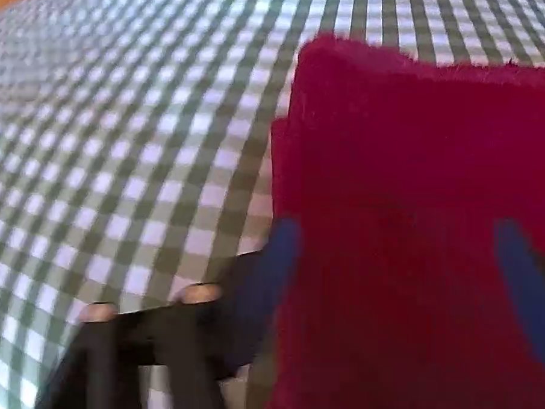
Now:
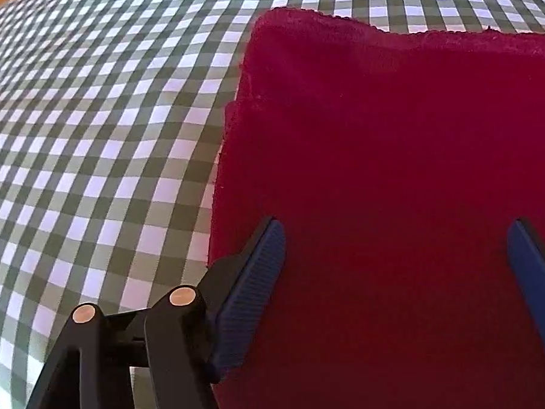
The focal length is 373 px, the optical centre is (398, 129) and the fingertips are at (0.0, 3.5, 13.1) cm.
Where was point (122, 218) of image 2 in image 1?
[167, 219]
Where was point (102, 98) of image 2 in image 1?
[139, 103]
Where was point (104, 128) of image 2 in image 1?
[142, 133]
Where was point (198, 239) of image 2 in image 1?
[246, 242]
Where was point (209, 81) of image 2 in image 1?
[249, 95]
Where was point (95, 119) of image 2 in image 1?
[132, 123]
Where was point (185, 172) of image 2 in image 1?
[231, 180]
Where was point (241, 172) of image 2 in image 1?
[291, 185]
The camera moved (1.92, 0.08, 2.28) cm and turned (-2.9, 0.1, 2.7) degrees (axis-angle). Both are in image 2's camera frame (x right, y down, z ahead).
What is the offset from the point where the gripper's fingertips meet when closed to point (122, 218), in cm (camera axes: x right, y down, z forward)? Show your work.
Match in image 1: (167, 219)
Lens distortion: too large to triangulate
Depth ≈ 15.2 cm
Right of the camera ≈ -14.5 cm
Down from the camera ≈ 4.7 cm
From the fingertips = (right, down, depth) − fingertips = (-14.5, 4.7, 15.2) − (0.0, 3.5, 13.1) = (-14.5, 1.2, 2.1) cm
Between the fingers? no
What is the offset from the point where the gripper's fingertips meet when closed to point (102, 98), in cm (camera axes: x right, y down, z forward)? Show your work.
Match in image 1: (139, 103)
Lens distortion: too large to triangulate
Depth ≈ 21.4 cm
Right of the camera ≈ -22.3 cm
Down from the camera ≈ -2.3 cm
From the fingertips = (right, down, depth) − fingertips = (-22.3, -2.3, 21.4) − (0.0, 3.5, 13.1) = (-22.3, -5.8, 8.3) cm
Between the fingers? no
